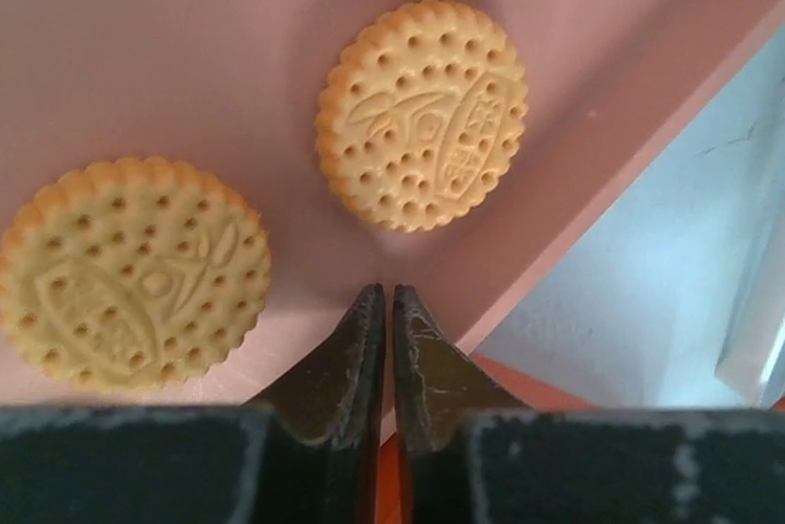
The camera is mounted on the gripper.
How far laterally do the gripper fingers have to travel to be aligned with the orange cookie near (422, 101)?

0.7 cm to the right.

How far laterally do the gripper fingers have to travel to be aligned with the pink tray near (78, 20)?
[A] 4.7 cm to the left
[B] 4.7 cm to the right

[A]

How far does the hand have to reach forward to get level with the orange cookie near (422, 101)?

1.1 cm.

